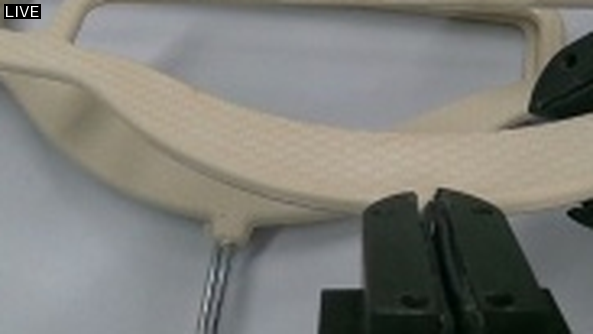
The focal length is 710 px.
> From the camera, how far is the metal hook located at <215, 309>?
165 millimeters.
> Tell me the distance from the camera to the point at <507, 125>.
170 millimeters.
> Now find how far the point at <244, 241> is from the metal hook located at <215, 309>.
17 millimeters.
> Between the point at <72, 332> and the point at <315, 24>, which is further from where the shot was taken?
The point at <315, 24>.
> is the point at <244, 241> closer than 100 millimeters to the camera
No.
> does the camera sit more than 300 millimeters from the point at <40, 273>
No.
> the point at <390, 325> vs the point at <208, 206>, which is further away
The point at <208, 206>.
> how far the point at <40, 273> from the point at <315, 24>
96 millimeters.
